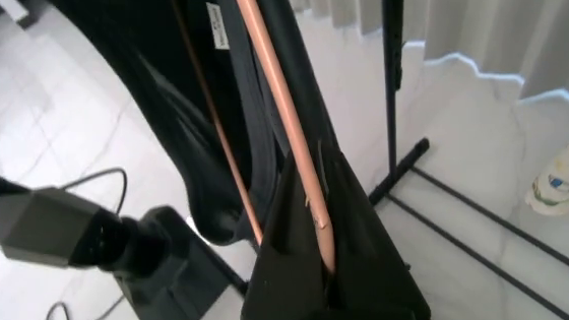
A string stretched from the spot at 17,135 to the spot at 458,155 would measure 2510mm.
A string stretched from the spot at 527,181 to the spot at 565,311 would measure 399mm.
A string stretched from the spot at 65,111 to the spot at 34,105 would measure 374mm.
